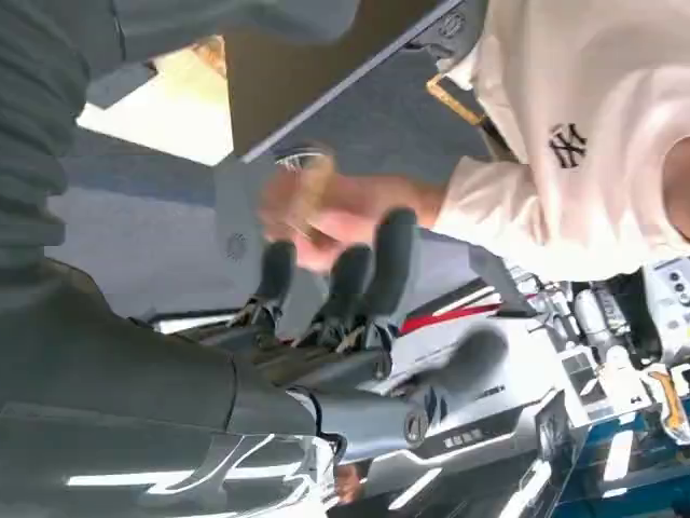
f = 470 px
Tell me the distance between the camera and the point at column 670, row 273.
A. 163 centimetres
B. 113 centimetres
Answer: A. 163 centimetres
Is the point at column 677, row 352 less than 80 centimetres out from the lens?
A. Yes
B. No
Answer: B. No
How far from the camera would you say the point at column 237, row 216 is?
A. 154 centimetres
B. 83 centimetres
C. 286 centimetres
D. 533 centimetres
Answer: A. 154 centimetres
Report the depth value at the point at column 575, row 304.
A. 817 centimetres
B. 295 centimetres
C. 178 centimetres
D. 491 centimetres
Answer: C. 178 centimetres
Please compare the point at column 405, row 25 and the point at column 621, row 370 and say which is nearer to the camera.
A. the point at column 405, row 25
B. the point at column 621, row 370
Answer: A. the point at column 405, row 25
